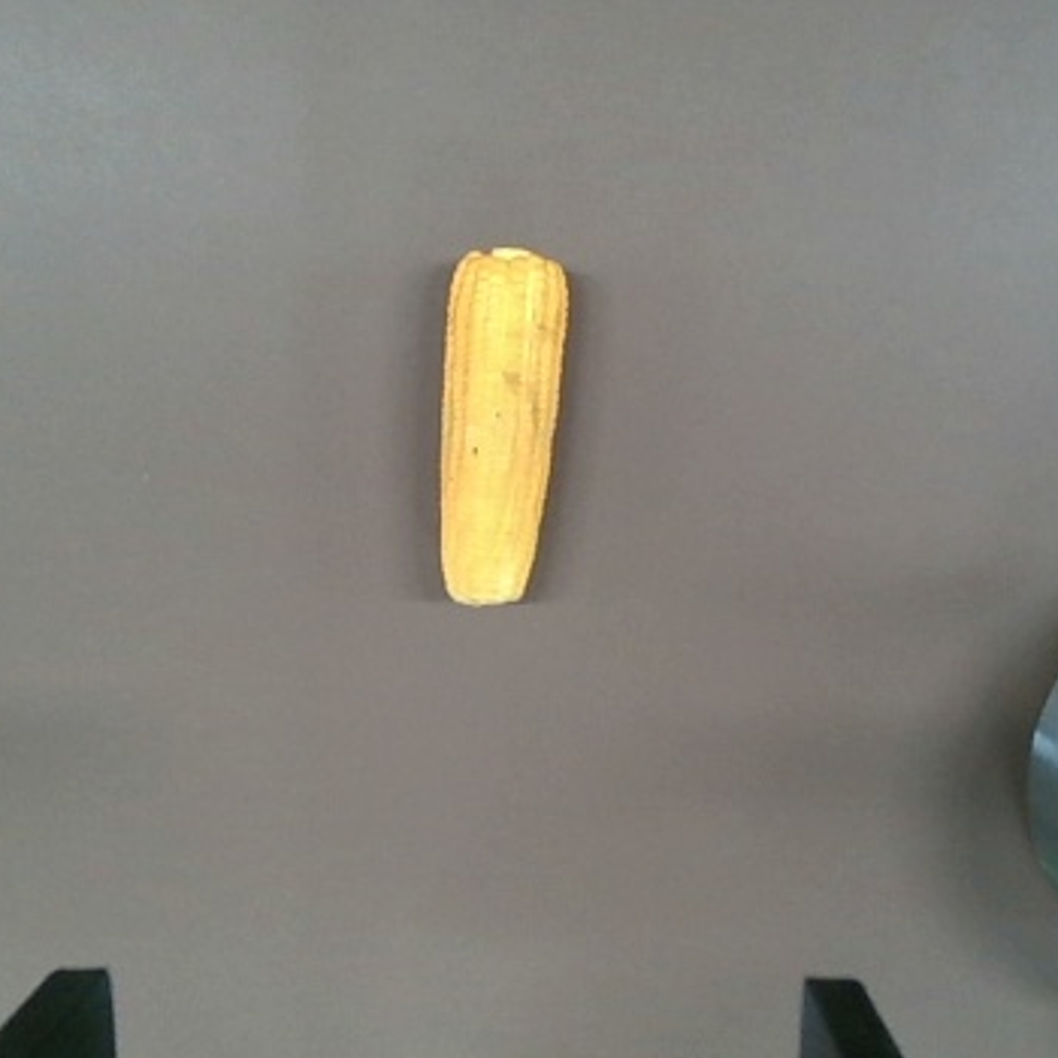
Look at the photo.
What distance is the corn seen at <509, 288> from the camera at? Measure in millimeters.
490 millimeters.
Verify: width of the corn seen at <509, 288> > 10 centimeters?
No.
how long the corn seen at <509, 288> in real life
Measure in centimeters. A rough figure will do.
15 centimeters.
